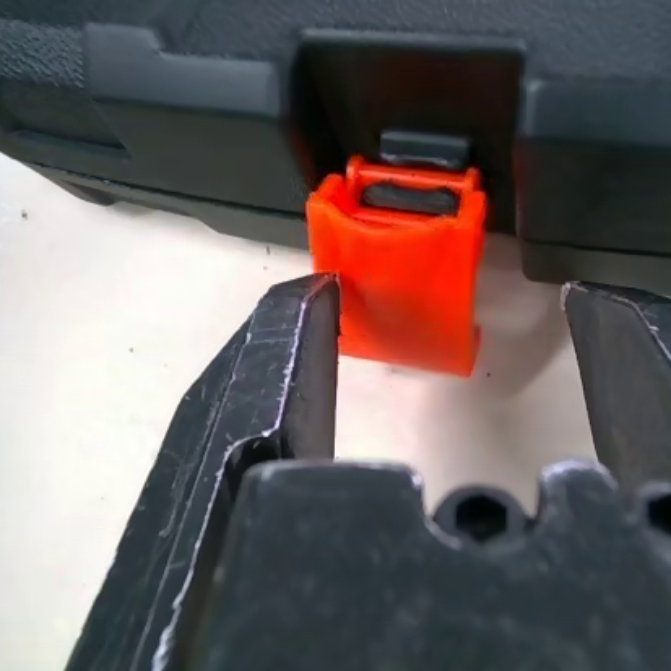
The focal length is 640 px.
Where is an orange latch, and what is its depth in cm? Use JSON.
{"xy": [398, 267], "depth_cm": 10.2}
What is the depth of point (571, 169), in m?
0.09
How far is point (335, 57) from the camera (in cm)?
9.6
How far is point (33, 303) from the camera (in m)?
0.17
